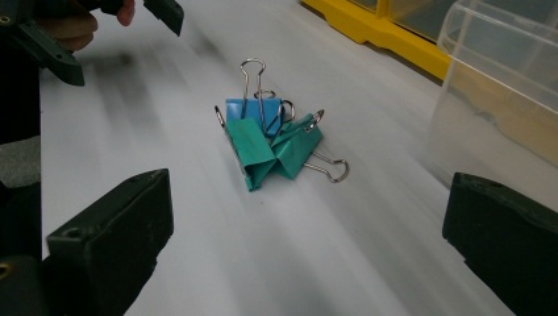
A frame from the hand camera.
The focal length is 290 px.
The distance from the camera to pixel column 367, row 58 is 25.6 cm.
Pixel column 196, row 119 lies at roughly 23.5 cm from the camera.
Taking pixel column 390, row 156 as the reference, pixel column 366, row 24 is farther away by 6.0 cm.
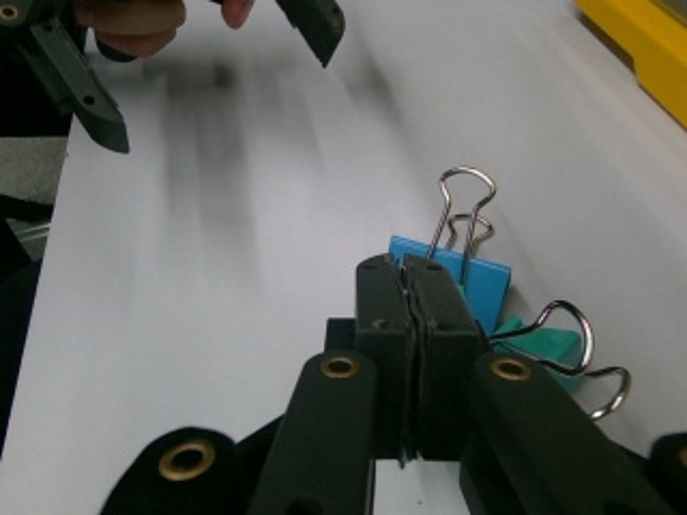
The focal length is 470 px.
The distance from the camera to pixel column 119, row 322 is 18.5 cm.
Pixel column 69, row 43 lies at roughly 15.5 cm from the camera.
Taking pixel column 106, row 329 as the reference, pixel column 359, row 76 is farther away by 7.6 cm.
